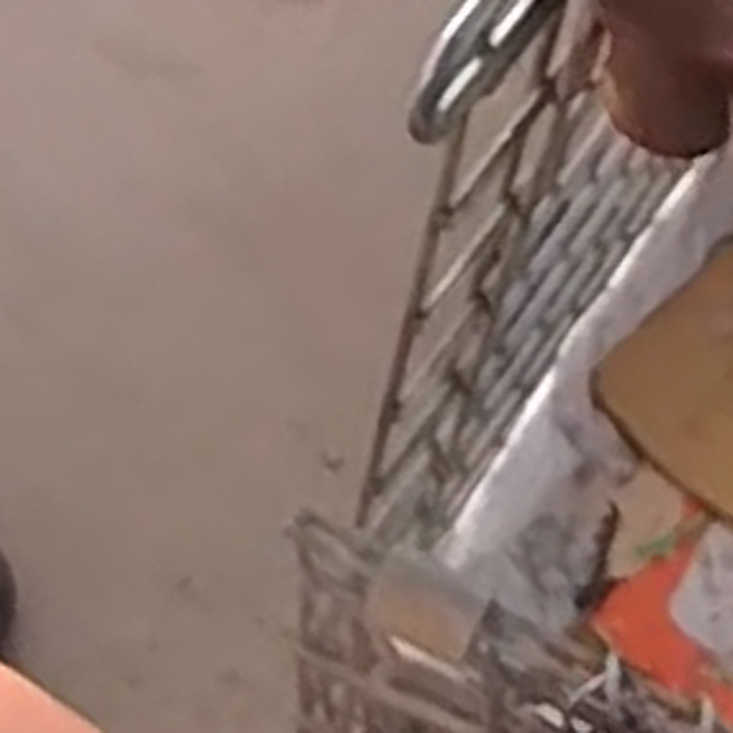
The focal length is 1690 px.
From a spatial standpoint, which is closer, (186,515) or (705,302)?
(705,302)

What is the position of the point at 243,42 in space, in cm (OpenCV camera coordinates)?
(-8.5, -22.6, 119.5)

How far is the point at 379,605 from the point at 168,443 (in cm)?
53.6

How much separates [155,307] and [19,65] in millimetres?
233

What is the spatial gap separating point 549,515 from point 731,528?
0.293 feet

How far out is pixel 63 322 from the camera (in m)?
1.089

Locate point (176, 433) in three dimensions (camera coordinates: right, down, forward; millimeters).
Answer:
(-114, 41, 1034)

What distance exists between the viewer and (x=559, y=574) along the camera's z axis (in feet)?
2.554

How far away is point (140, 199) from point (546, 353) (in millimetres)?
444

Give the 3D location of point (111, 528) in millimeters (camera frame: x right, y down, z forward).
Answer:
(-148, 95, 1001)

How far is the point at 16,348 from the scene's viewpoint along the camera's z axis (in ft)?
3.529

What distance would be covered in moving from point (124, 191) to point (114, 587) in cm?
29.4

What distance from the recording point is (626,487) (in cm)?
80.5

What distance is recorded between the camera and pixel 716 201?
874 mm

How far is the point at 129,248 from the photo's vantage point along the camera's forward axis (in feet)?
3.660

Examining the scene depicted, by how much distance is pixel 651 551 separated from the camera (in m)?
0.793

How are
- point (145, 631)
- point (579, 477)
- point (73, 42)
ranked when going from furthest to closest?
point (73, 42) > point (145, 631) > point (579, 477)

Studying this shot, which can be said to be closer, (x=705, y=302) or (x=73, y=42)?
(x=705, y=302)

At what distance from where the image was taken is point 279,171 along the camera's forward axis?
3.700 ft

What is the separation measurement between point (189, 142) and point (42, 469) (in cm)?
26.1

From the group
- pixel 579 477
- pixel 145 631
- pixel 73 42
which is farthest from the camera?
pixel 73 42

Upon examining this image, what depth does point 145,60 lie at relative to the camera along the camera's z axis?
3.961ft
